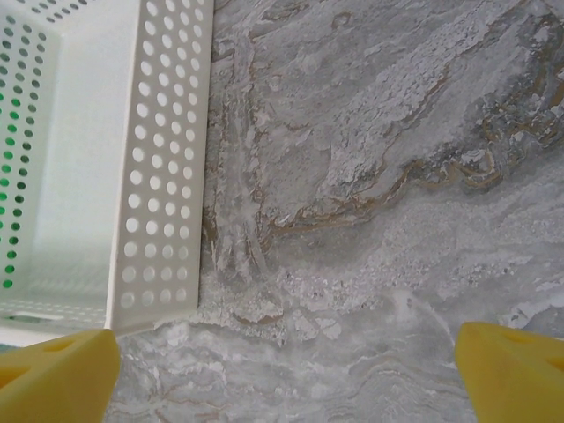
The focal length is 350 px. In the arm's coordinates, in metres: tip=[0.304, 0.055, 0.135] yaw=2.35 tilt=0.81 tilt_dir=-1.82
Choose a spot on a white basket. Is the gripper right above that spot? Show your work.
White basket: at (104, 78)
Going straight down, the gripper lands at: (387, 313)
Error right in the picture ≈ -0.264 m
Error up in the picture ≈ 0.231 m
Picture right, in the arm's axes = (cos(yaw), sin(yaw)) = (cos(2.35), sin(2.35)) = (-0.703, 0.711)
Picture up, in the arm's axes = (-sin(yaw), cos(yaw)) = (-0.711, -0.703)
Move = error right × picture right + error up × picture up = -0.264 × (-0.703, 0.711) + 0.231 × (-0.711, -0.703) = (0.021, -0.350) m
New position = tip + move = (0.304, 0.055) + (0.021, -0.350) = (0.325, -0.295) m
Distance to move = √(0.021² + (-0.350)²) = 0.351 m
Lined up (within 0.02 m)? 0.351 ≥ 0.02, so no
